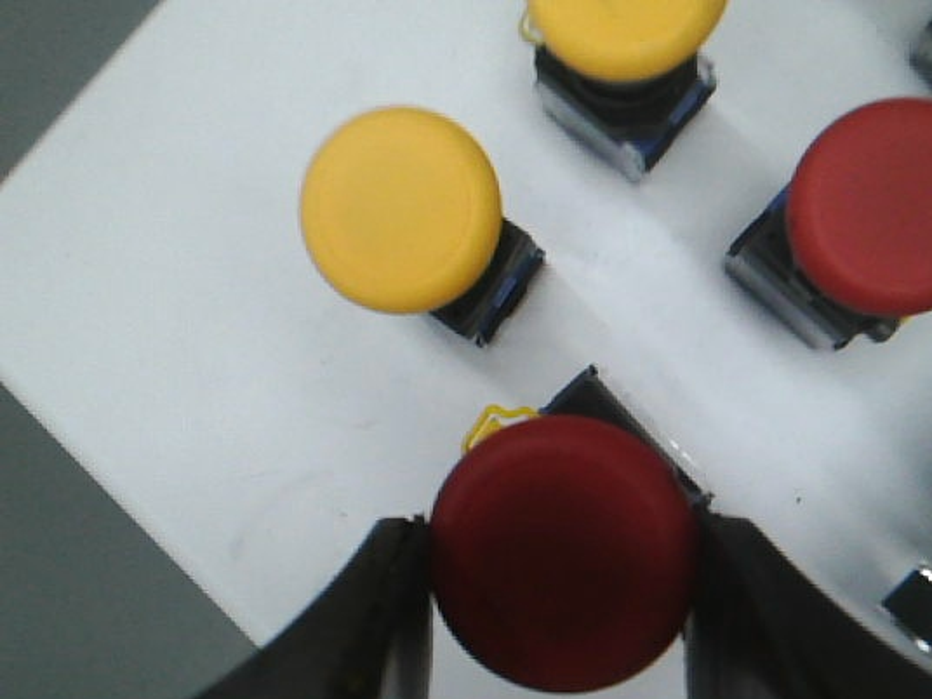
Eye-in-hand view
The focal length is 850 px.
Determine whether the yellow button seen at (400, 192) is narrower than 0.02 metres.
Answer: No.
